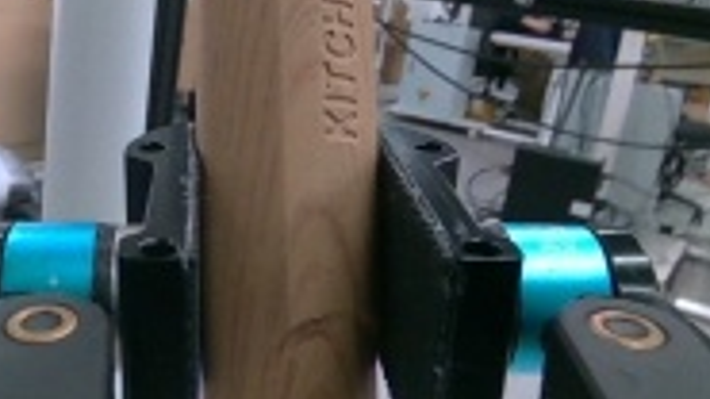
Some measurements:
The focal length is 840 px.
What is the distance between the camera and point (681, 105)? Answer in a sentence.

The depth is 3.42 m.

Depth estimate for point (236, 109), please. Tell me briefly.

0.08 m or so.

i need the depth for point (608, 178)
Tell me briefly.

Depth: 3.30 m.

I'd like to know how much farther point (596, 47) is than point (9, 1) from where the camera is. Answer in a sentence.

It's 0.62 m deeper.

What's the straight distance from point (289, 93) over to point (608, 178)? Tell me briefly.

Estimated: 3.35 m.

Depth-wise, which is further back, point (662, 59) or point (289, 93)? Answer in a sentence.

Point (662, 59) is the farther one.

